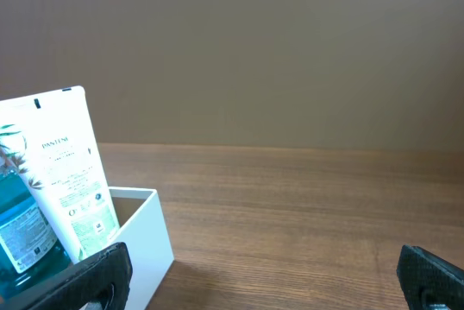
Looking at the gripper, is the mouthwash bottle @ 34,257 off to its left or its right?
left

Looking at the gripper, is the box @ 142,232 off to its left or its right?
left

In the direction the gripper is pointing, how far off is the box @ 142,232? Answer in cm. Number only.
14.3

Which one, up or down in the camera frame, makes the tool point straight at the mouthwash bottle @ 34,257?
down

Find the depth of the mouthwash bottle @ 34,257. Answer in cm. Number only.
28.7

